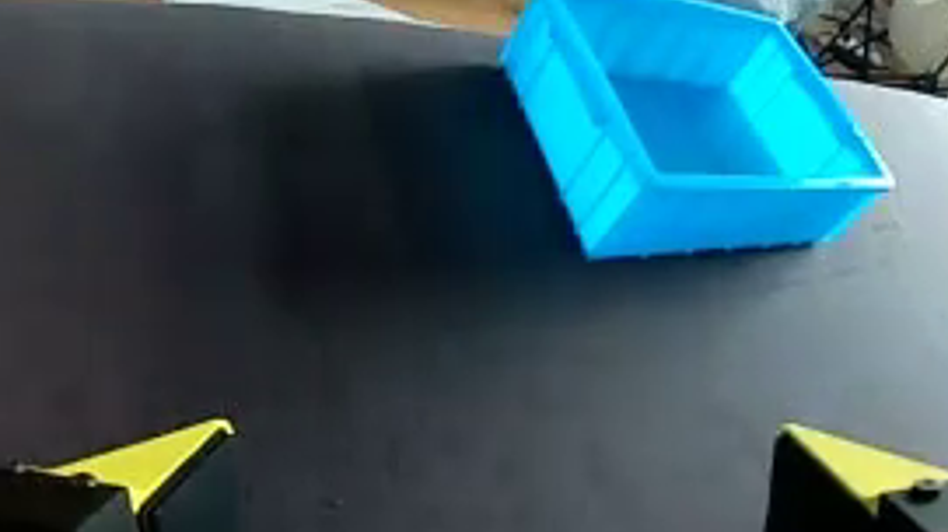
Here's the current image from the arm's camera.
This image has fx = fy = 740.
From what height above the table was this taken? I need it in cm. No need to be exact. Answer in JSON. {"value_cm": 28}
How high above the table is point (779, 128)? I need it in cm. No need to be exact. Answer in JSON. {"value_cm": 3}
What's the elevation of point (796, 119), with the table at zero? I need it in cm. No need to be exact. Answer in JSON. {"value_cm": 4}
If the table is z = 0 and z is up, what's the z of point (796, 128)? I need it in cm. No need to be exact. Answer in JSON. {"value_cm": 4}
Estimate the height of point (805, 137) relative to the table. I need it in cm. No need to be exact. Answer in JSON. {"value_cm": 4}
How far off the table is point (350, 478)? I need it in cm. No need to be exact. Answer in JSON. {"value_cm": 0}
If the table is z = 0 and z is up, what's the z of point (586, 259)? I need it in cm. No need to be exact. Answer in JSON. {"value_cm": 0}
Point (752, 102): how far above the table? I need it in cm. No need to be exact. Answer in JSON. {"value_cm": 2}
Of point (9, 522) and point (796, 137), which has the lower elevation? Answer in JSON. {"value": "point (796, 137)"}
